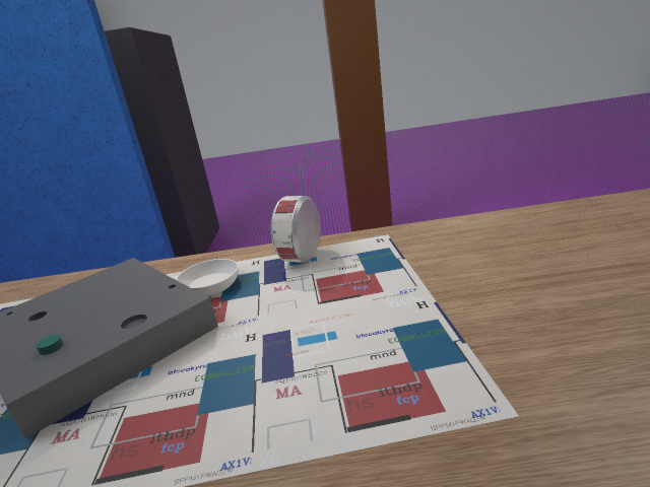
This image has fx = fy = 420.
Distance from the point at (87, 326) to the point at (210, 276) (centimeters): 16.3 centimetres
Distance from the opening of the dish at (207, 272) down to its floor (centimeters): 1.6 centimetres
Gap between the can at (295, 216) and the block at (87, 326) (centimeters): 11.3 centimetres
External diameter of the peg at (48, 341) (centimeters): 1.9 centimetres
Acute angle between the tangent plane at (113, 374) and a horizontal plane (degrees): 90°
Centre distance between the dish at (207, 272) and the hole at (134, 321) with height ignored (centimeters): 12.7 centimetres
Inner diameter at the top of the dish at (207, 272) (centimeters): 7.3 centimetres
